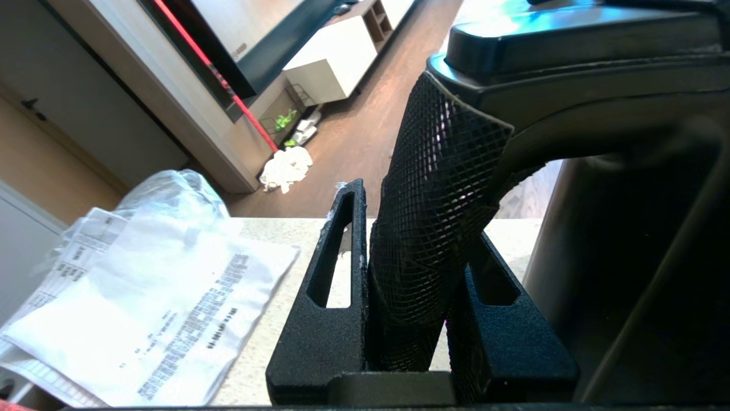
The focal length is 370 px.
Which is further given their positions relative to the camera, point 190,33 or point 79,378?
point 190,33

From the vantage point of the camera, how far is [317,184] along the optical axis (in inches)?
85.36

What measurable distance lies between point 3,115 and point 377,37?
2423 mm

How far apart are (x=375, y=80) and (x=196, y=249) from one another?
255.0cm

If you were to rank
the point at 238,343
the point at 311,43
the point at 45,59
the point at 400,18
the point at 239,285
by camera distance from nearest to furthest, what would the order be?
the point at 238,343 < the point at 239,285 < the point at 45,59 < the point at 311,43 < the point at 400,18

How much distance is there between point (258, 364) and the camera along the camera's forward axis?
341 mm

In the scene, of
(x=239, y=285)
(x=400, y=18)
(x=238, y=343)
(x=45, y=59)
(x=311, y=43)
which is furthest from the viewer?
(x=400, y=18)

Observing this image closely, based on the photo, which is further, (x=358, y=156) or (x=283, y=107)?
(x=283, y=107)

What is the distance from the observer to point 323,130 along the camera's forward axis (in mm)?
2610

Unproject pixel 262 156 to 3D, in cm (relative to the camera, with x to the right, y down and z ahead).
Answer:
(-68.1, -34.8, 243.8)

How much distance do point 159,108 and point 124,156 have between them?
74.5 cm

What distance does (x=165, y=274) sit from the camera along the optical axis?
477mm

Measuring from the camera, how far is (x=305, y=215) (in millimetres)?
2009

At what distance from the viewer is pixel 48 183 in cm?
207.5

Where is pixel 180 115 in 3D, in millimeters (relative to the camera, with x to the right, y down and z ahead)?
(-1015, -510, 2005)

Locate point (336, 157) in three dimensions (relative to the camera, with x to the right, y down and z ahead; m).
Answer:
(-0.177, -0.319, 2.287)

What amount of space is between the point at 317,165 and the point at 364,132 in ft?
1.208

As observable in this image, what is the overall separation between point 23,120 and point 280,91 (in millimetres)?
1481

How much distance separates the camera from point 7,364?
41.5cm

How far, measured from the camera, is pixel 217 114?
214.7cm

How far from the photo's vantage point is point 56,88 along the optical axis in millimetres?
2155

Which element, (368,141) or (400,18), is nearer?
(368,141)

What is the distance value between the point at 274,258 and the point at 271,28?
8.456 ft
